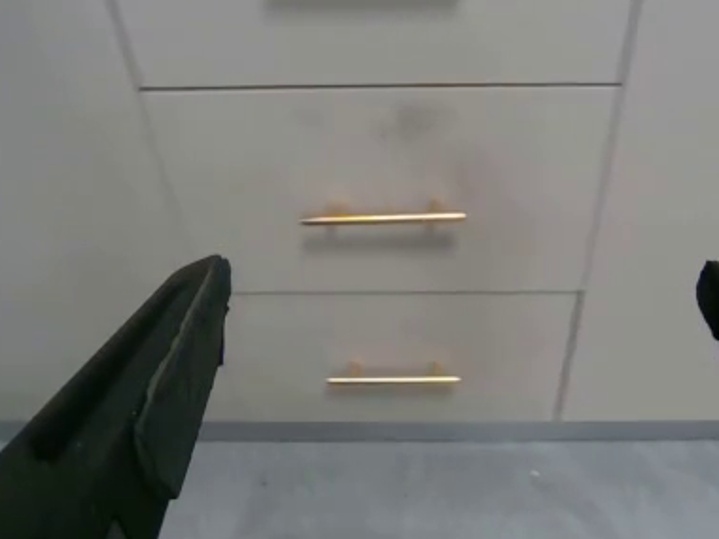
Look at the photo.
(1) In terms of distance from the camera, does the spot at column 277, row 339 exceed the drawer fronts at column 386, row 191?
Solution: Yes.
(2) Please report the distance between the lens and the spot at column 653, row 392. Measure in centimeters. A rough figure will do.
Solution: 78 centimeters.
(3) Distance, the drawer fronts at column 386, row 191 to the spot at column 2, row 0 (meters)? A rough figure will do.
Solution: 0.34 meters.
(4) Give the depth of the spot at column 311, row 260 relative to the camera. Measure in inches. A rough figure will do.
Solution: 26 inches.
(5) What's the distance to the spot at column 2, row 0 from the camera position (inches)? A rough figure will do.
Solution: 21 inches.
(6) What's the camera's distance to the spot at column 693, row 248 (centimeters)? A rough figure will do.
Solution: 62 centimeters.
